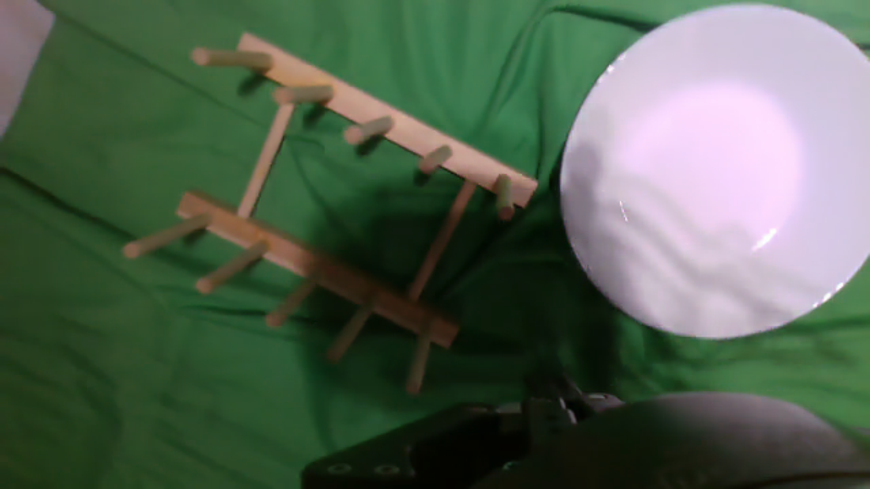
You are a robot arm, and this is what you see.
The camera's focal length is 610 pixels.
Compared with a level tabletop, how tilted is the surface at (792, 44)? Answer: 25°
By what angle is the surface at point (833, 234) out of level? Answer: 25°
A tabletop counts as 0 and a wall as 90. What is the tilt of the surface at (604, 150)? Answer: 26°
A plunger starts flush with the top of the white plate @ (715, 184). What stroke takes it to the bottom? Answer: 2 centimetres
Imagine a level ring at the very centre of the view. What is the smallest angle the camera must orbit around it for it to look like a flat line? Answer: 76°
